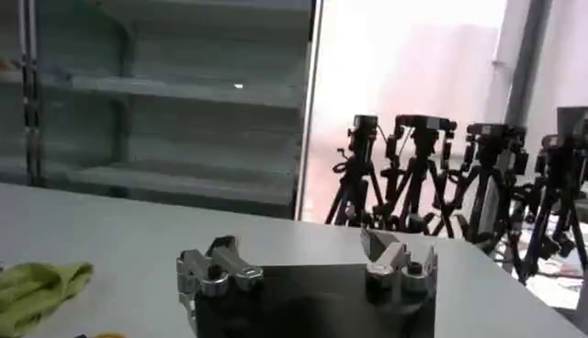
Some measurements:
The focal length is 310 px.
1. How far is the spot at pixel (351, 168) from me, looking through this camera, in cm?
125.4 centimeters
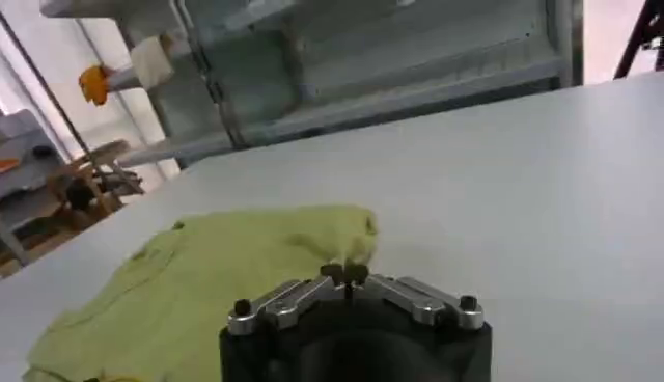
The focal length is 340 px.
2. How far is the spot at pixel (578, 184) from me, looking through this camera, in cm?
25.2 centimeters
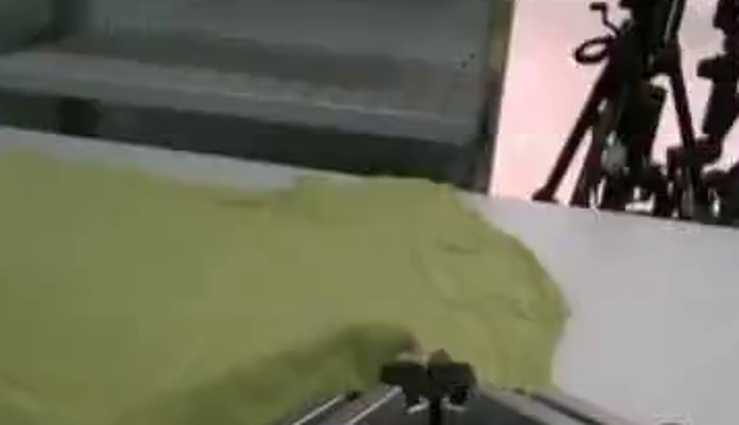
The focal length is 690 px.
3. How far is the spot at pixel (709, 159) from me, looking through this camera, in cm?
112.7 centimeters
